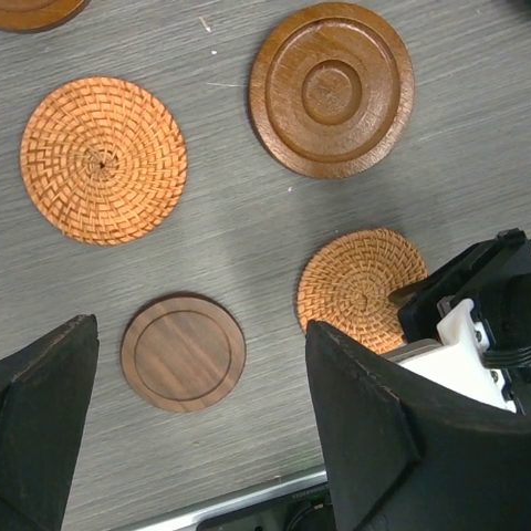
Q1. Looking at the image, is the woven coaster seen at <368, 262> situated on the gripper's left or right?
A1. Should be right.

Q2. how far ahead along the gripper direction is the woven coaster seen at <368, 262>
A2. Around 141 millimetres forward.

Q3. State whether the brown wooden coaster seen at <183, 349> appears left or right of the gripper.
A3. Hmm, left.

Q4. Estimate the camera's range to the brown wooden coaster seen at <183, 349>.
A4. Roughly 344 millimetres.

